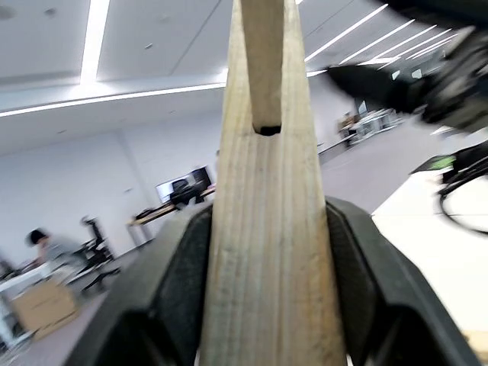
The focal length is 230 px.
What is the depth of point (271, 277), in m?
0.07
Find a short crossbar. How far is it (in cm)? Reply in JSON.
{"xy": [263, 62], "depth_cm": 7.3}
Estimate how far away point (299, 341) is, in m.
0.07
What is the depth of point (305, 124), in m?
0.10
